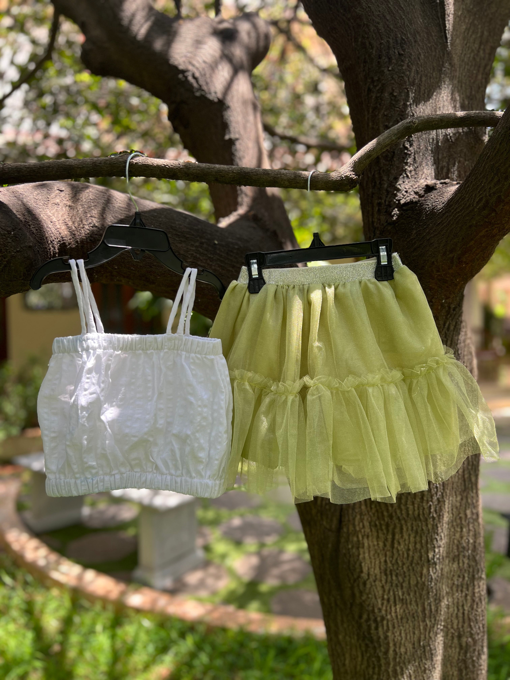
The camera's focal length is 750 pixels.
From the image, the width of the white cotton fabric at [135, 407] is estimated at 286 mm.
Judging from the image, the hanger clip at [255, 270] is about 60 mm long.
The black plastic hanger at [133, 244] and the hanger clip at [255, 270] are 191 mm apart.
Along its longest axis, the black plastic hanger at [133, 244] measures 272 mm.
The breadth of the green tulle skirt at [345, 385] is about 455 mm.
The longest visible dimension of the tulle ruffle tier at [359, 432] is 377 mm.
Physically, the metal hanger hook wire at [128, 177] is about 87 mm in length.
